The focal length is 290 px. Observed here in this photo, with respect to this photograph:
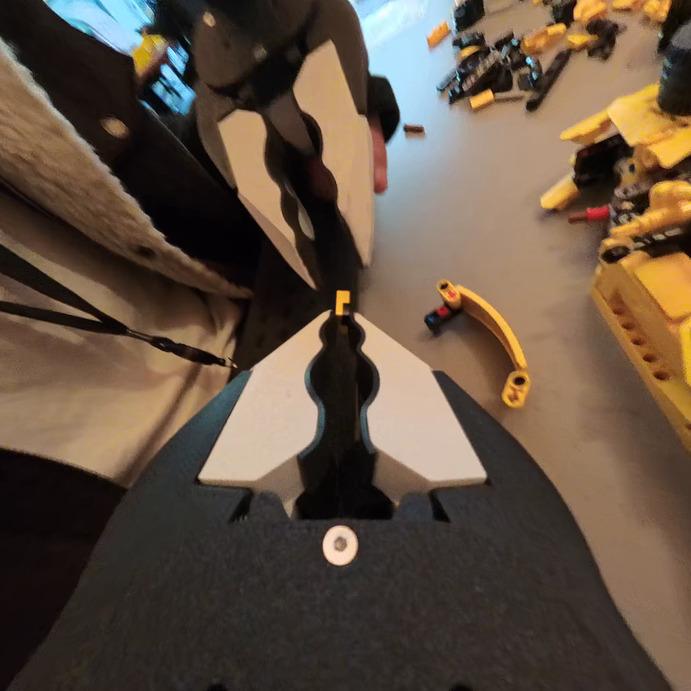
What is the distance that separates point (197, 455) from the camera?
0.069 metres

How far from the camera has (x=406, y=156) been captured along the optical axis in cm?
26.8

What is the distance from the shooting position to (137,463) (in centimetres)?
22.4

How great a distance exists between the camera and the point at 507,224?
0.188 meters

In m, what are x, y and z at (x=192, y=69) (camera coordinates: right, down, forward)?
(-0.905, -1.637, 1.718)

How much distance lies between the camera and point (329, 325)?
0.122 metres

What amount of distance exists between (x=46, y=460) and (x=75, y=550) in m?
0.053

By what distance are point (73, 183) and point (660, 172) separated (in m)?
0.326

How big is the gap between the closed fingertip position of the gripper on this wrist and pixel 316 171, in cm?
11.6

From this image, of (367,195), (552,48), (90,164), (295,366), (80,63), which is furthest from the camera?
(552,48)

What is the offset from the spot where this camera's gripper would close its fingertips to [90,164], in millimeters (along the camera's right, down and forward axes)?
(-165, -103, 37)

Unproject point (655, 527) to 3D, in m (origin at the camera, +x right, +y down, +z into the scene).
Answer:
(0.113, 0.066, 0.105)

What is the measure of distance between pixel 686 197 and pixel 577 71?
0.636 feet

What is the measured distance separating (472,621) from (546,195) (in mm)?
213

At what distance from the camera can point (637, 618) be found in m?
0.099

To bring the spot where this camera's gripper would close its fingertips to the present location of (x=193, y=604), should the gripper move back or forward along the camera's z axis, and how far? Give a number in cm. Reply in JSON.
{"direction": "back", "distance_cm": 10.9}

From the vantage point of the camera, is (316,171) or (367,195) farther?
(316,171)

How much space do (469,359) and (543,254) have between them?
0.250 ft

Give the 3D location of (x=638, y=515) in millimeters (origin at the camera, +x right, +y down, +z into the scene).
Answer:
(110, 64, 109)

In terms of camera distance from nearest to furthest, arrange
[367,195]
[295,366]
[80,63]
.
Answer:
[295,366] < [367,195] < [80,63]

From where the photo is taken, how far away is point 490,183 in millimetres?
209

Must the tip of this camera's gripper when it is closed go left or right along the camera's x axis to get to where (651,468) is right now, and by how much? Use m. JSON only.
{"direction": "right", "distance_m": 0.119}

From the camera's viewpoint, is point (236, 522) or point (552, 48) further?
point (552, 48)

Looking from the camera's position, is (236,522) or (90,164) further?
(90,164)

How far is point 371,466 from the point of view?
0.072 meters

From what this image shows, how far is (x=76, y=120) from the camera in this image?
20.9cm

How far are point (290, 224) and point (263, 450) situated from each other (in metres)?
0.112
